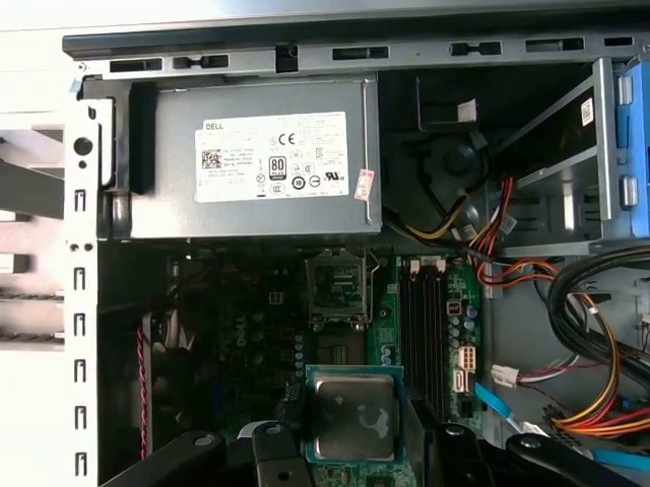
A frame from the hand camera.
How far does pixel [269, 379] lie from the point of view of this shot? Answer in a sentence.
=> The distance from the camera to pixel [269, 379] is 339 mm.
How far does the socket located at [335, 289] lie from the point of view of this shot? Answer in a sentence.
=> The distance from the camera to the socket located at [335, 289] is 339 mm.
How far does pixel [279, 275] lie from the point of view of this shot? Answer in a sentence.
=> The distance from the camera to pixel [279, 275] is 338 mm.
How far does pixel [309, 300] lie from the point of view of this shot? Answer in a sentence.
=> The distance from the camera to pixel [309, 300] is 331 mm.
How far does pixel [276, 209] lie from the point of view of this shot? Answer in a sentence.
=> The distance from the camera to pixel [276, 209] is 202 mm.
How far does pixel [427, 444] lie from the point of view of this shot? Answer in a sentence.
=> The distance from the camera to pixel [427, 444] is 112 mm.
